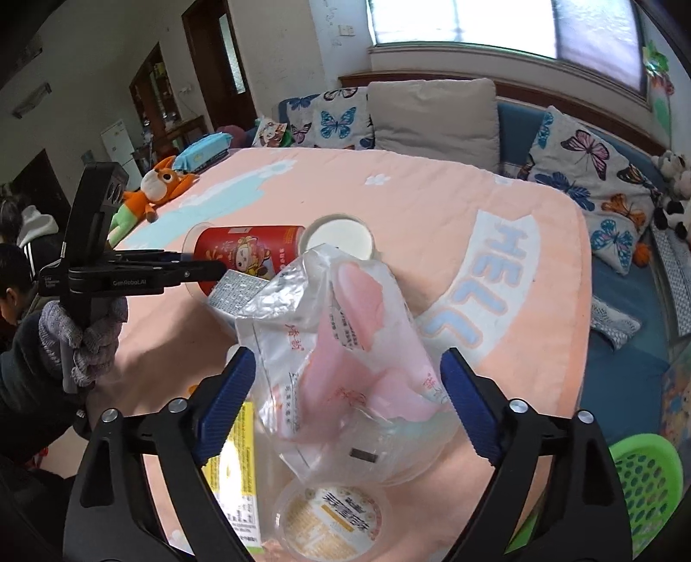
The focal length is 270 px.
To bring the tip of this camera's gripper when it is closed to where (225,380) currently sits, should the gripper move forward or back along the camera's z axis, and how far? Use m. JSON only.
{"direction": "back", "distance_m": 0.048}

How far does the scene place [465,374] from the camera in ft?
0.284

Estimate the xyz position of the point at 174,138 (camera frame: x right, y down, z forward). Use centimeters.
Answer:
(-181.7, -147.3, 205.8)

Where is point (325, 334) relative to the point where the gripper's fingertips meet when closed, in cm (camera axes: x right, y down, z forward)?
(-1.1, -1.1, -1.0)

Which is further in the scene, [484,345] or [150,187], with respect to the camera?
[150,187]

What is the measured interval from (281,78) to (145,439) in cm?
200.9

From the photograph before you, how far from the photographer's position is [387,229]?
12.88 inches

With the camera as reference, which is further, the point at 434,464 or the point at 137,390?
the point at 137,390

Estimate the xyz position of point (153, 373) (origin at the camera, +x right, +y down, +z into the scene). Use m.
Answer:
(-0.212, 0.104, 0.221)

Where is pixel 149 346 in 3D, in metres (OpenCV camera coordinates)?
(-0.241, 0.081, 0.249)

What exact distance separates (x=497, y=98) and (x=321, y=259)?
1.275 metres

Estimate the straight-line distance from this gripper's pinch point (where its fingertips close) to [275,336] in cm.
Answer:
4.0

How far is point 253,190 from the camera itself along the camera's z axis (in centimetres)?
48.9

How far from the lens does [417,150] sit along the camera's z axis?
1.000 meters

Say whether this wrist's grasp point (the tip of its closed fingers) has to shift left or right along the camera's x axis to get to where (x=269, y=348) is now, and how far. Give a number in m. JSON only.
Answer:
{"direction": "left", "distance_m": 0.043}

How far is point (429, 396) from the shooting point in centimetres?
12.4

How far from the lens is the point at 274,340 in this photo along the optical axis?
0.134 meters

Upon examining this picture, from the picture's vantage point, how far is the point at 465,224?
1.028ft

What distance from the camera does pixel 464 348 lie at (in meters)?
0.203

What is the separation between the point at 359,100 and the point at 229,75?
6.387ft

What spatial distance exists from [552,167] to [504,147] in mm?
231

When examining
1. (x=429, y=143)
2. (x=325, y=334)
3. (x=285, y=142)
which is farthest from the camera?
(x=285, y=142)

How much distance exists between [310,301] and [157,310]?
0.290 metres

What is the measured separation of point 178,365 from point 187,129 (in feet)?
9.718

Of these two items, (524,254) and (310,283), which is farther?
(524,254)

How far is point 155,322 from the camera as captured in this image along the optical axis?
276 mm

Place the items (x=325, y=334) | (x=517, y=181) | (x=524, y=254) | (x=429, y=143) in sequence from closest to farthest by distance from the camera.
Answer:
(x=325, y=334) < (x=524, y=254) < (x=517, y=181) < (x=429, y=143)
